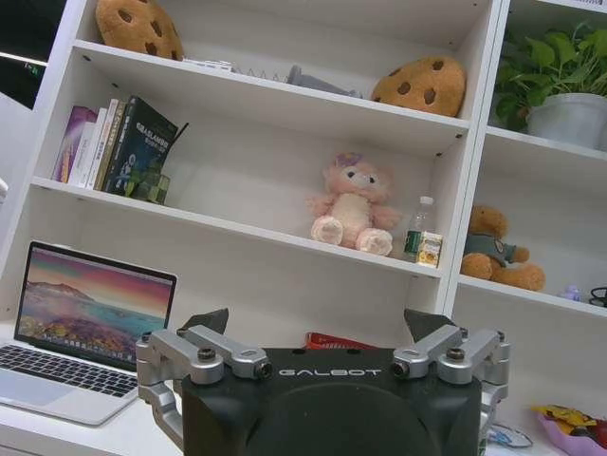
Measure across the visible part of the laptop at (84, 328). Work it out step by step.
Real size ≈ 28.3 cm
Opposite edges: (62, 417), (102, 257)
Apparent size = √((102 − 62)² + (417 − 257)²) = 165 px
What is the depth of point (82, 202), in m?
1.05
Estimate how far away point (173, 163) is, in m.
1.09
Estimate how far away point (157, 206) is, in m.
0.84
